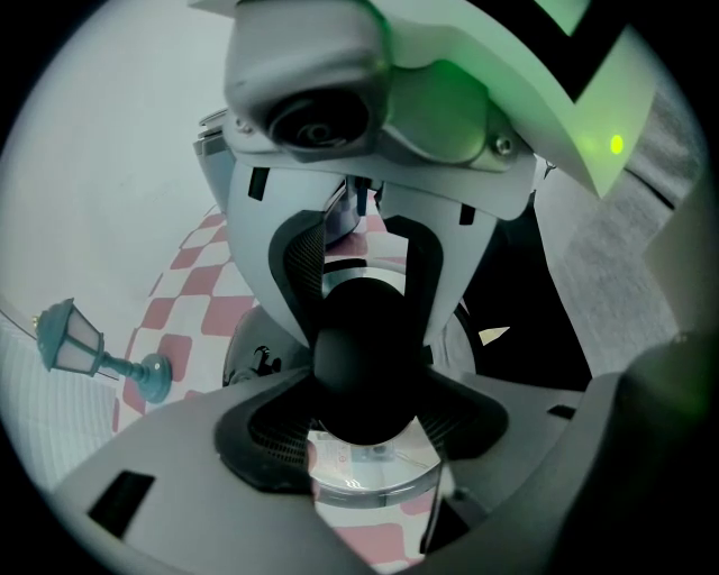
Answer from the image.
Distance from the point at (457, 235) to the point at (336, 219), in metres? Number only. 0.200
So how far away from us is the point at (490, 420) in this picture, in metres? Number only. 0.034
From where this photo was taken, how far away is the point at (457, 235), in metres? Number only. 0.068
